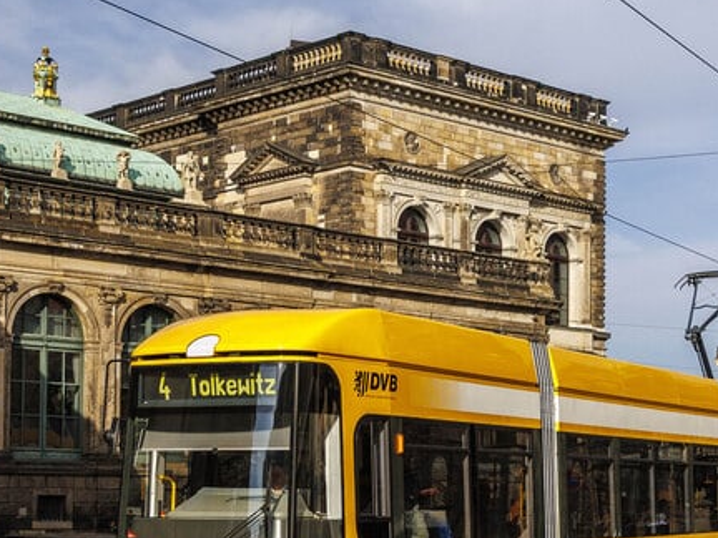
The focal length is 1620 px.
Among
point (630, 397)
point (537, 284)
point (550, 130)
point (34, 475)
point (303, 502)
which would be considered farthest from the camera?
point (550, 130)

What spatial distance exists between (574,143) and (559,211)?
281cm

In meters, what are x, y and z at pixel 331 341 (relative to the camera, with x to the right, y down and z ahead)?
(-0.24, 0.63, 14.04)

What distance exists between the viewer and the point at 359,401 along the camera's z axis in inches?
560

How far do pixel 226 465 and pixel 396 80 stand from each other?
40.8 m

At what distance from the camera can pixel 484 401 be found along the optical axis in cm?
1630

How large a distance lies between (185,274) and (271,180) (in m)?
20.1

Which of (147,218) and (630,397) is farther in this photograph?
(147,218)

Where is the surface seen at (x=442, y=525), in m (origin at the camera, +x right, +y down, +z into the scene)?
(0.79, 2.44, 15.29)

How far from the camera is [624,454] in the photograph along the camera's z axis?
1936cm

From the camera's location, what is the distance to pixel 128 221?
3593cm

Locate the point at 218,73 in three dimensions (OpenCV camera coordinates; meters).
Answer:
(-4.97, -6.92, 58.46)

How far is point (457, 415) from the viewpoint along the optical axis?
15.8 metres

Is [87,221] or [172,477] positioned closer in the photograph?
[172,477]

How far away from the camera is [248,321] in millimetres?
14493

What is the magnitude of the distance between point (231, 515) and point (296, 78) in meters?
41.7

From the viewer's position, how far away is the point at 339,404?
14.0m

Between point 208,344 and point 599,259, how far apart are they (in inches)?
1884

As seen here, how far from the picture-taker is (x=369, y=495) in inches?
559

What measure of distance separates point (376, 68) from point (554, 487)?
37.0 metres

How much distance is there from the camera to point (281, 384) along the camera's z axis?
13.8 meters

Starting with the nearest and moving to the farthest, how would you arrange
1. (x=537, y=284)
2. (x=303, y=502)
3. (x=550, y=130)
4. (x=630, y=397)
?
(x=303, y=502) < (x=630, y=397) < (x=537, y=284) < (x=550, y=130)

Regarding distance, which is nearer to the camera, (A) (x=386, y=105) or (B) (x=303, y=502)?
(B) (x=303, y=502)
